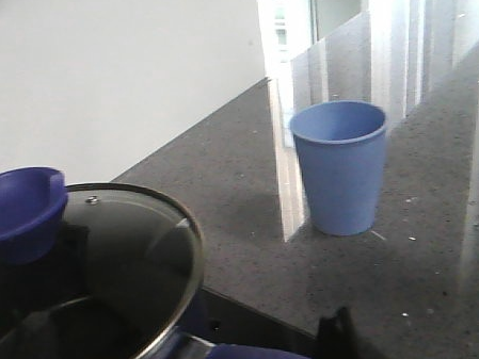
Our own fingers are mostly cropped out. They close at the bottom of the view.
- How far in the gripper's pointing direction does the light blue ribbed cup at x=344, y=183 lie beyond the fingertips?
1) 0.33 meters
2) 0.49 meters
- 1
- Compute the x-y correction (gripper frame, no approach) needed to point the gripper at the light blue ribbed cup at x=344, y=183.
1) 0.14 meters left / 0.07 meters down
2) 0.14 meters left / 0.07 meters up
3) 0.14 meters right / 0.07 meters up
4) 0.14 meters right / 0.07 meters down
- 4
